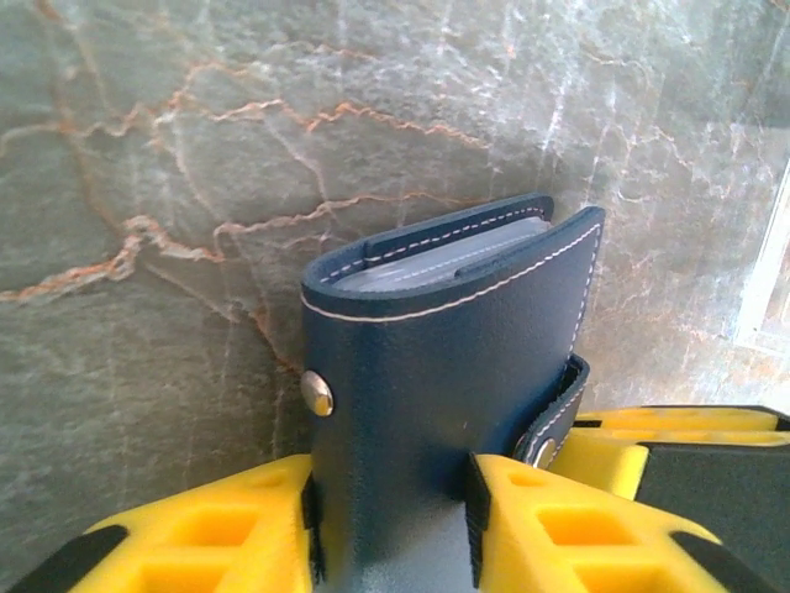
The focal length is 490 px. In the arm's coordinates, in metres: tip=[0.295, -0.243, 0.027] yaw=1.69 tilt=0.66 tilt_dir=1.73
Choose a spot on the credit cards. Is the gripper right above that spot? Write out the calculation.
Credit cards: pixel (451, 253)
Where the gripper would land: (395, 477)
Error right in the picture ≈ 0.018 m
Error up in the picture ≈ 0.040 m
Picture right, in the arm's axes = (cos(yaw), sin(yaw)) = (cos(1.69), sin(1.69)) = (-0.119, 0.993)
Picture up, in the arm's axes = (-sin(yaw), cos(yaw)) = (-0.993, -0.119)
Move = error right * picture right + error up * picture up = 0.018 * (-0.119, 0.993) + 0.040 * (-0.993, -0.119) = (-0.042, 0.013) m
Goal = tip + move = (0.295, -0.243) + (-0.042, 0.013) = (0.253, -0.230) m
Length of the move = sqrt((-0.042)^2 + 0.013^2) = 0.044 m
Lined up (within 0.02 m)? 0.044 >= 0.02, so no
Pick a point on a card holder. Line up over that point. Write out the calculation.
Card holder: pixel (444, 372)
Where the gripper would land: (395, 477)
Error right in the picture ≈ 0.001 m
Error up in the picture ≈ 0.029 m
Picture right, in the arm's axes = (cos(yaw), sin(yaw)) = (cos(1.69), sin(1.69)) = (-0.119, 0.993)
Picture up, in the arm's axes = (-sin(yaw), cos(yaw)) = (-0.993, -0.119)
Move = error right * picture right + error up * picture up = 0.001 * (-0.119, 0.993) + 0.029 * (-0.993, -0.119) = (-0.029, -0.002) m
Goal = tip + move = (0.295, -0.243) + (-0.029, -0.002) = (0.266, -0.245) m
Length of the move = sqrt((-0.029)^2 + (-0.002)^2) = 0.029 m
Lined up before the move (within 0.02 m)? 0.029 >= 0.02, so no
